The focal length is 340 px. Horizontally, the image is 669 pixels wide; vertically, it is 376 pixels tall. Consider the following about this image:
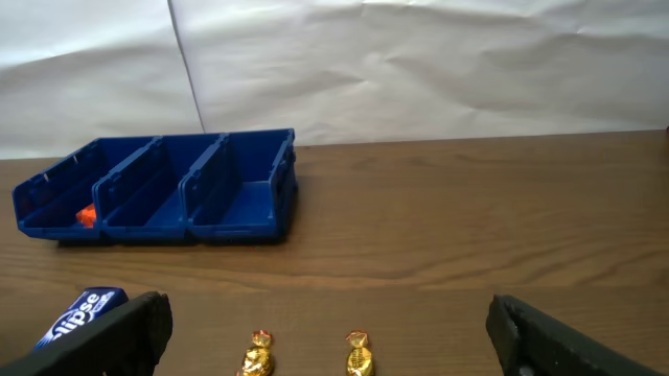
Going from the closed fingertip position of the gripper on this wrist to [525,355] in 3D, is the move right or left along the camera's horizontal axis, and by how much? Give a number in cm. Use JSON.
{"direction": "right", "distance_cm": 4.7}

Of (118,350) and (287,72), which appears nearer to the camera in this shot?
(118,350)

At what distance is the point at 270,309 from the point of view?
1.017 ft

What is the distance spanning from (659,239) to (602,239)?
0.054m

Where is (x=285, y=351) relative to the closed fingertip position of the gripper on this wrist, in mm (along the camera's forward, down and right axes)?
(173, 98, -38)

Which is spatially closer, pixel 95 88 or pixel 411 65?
pixel 411 65

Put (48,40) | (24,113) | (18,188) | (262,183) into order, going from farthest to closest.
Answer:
(24,113) > (48,40) > (262,183) > (18,188)

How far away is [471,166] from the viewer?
20.41 inches

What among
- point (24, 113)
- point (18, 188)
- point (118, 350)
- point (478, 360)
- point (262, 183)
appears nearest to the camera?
point (118, 350)

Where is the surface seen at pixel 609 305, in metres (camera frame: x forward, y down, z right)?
(0.290, 0.097, 0.236)

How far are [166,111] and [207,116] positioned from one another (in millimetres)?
72

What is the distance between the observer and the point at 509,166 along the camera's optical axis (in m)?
0.511

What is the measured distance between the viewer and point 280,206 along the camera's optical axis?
1.265ft

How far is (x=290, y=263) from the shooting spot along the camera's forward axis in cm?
36.0

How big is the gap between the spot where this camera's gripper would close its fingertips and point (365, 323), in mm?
210

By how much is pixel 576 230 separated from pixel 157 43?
2.087ft

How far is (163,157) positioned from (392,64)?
372 millimetres

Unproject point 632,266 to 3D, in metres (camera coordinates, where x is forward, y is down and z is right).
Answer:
(0.325, 0.072, 0.287)

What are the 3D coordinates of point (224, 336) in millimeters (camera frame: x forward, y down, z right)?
(288, 123, -92)

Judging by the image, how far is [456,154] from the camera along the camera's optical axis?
56.1 centimetres

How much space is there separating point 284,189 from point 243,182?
0.416 feet

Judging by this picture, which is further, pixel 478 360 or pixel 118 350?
pixel 478 360

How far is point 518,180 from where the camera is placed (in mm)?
476

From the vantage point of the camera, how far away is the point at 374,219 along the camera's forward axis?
41.8 centimetres

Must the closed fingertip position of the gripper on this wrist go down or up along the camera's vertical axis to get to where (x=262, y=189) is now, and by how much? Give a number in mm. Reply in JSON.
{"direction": "up", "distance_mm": 33}

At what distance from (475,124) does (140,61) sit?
0.569 metres

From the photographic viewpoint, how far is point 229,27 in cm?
52.4
